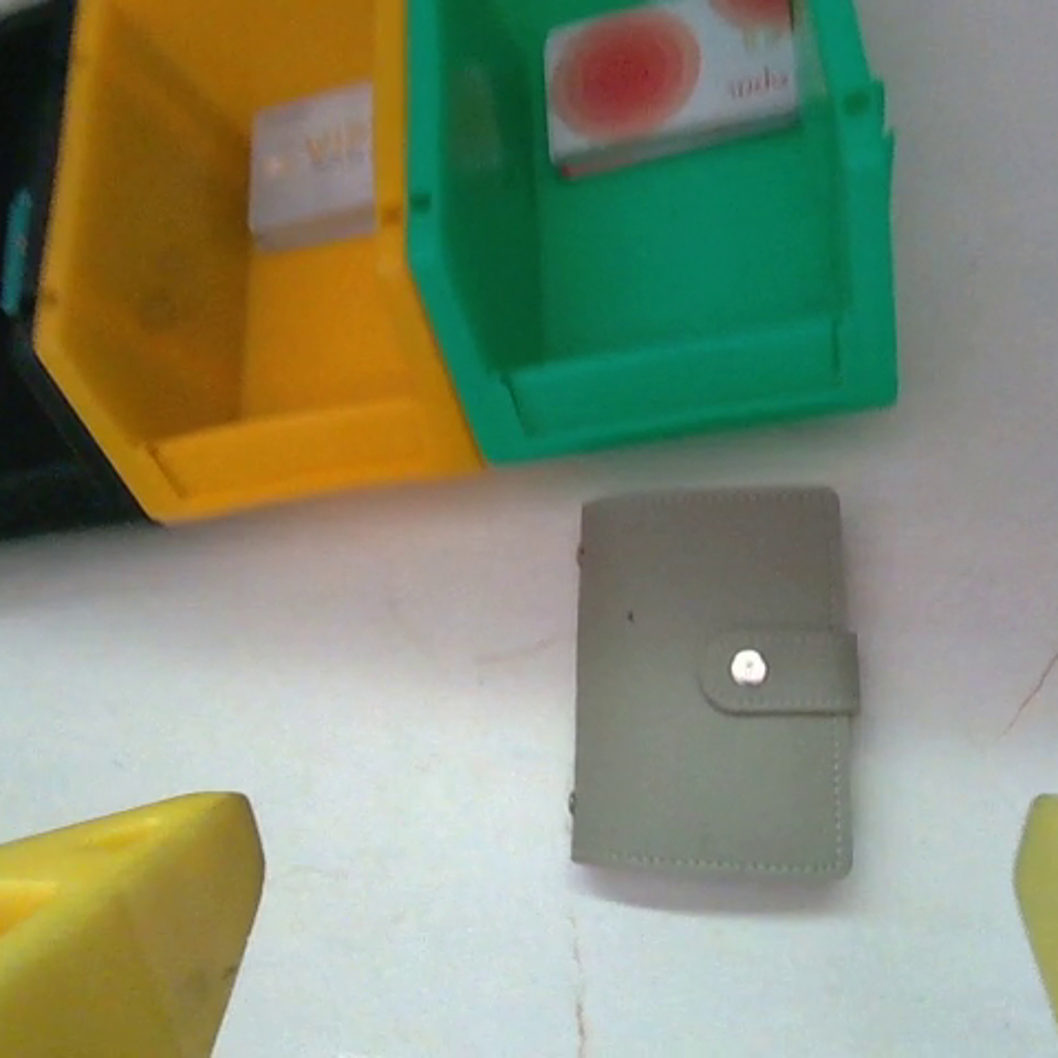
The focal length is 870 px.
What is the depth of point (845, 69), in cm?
20.7
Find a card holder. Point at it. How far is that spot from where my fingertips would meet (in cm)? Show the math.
Where the fingertips would meet: pixel (640, 838), depth ~ 9.4 cm
Card holder: pixel (715, 684), depth ~ 23.5 cm
Forward = object depth - fingertip depth = 23.5 - 9.4 = 14.1 cm
Right of the fingertips ~ 2.2 cm
Down from the fingertips ~ 0.8 cm
Total distance = sqrt(forward**2 + right**2 + down**2) = sqrt(14.1**2 + 2.2**2 + 0.8**2) = 14.3 cm
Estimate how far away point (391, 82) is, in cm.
24.4
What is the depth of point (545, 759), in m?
0.264
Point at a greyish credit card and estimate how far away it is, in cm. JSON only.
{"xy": [320, 166], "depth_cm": 32.8}
